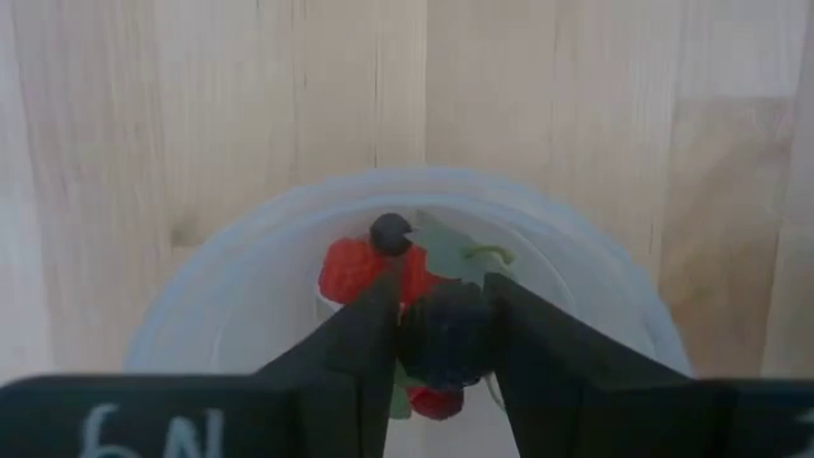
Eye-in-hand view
Question: what move, relative to the hand itself, reaches the cup near (230, 299)
In meters, please. Roughly is fine.
Answer: left 0.08m / down 0.02m / forward 0.04m

Question: Tell me the gap between the fingertips and the dark berry near (445, 340). In meters, please. Roughly is fine.
Answer: 0.02m

